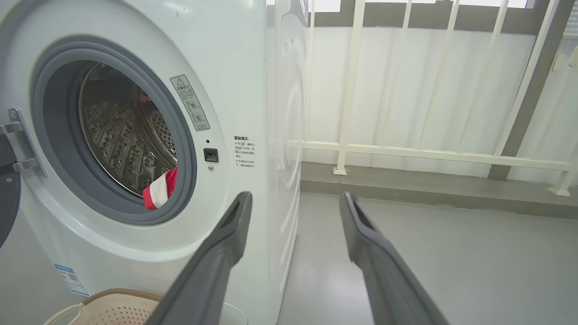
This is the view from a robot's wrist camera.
how far away is the point at column 485, row 56 from the camera in this shot
Report lengths in mm.
1032 millimeters

Estimate the distance between the camera and the white railing seen at column 429, row 153. Report lengths in mm.
1203 millimeters

Length of the straight line joining the white railing seen at column 429, row 153 and the point at column 393, row 147 in mm?
189 millimeters

I'm checking: the point at column 336, row 35 further than 2000 millimeters from the camera? Reply YES or NO.
NO

How far is the point at column 364, row 60 from the point at column 485, row 56 in mm?
579 millimeters

